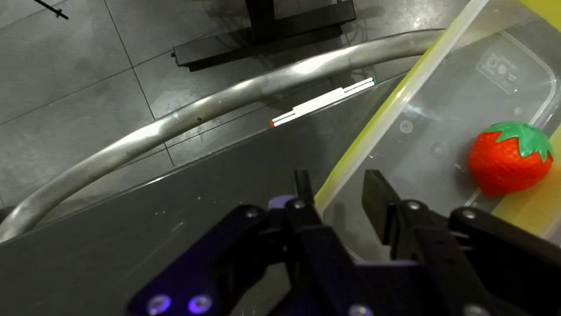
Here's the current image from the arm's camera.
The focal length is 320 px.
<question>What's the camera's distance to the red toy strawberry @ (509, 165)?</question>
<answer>7.8 inches</answer>
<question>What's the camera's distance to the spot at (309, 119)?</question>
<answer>9.2 inches</answer>
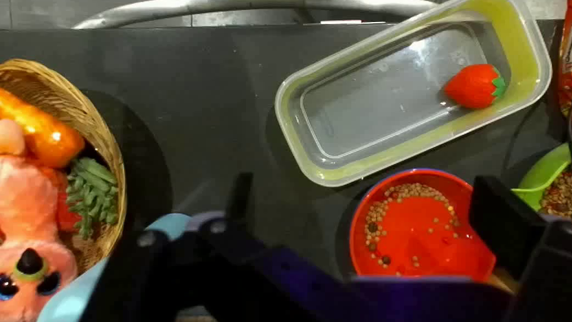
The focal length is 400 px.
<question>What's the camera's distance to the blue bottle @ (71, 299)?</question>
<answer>10.3 inches</answer>
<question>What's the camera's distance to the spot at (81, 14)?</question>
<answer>49.8 inches</answer>
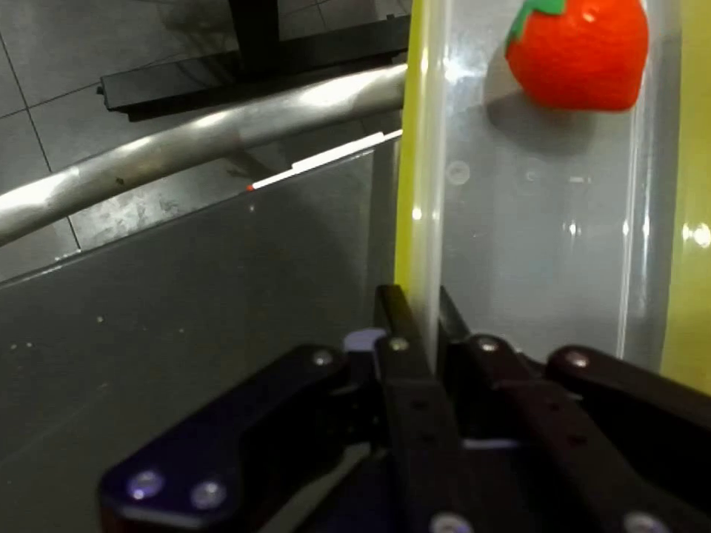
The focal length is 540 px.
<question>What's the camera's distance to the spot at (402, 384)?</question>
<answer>4.1 inches</answer>
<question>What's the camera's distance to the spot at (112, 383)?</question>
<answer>7.9 inches</answer>
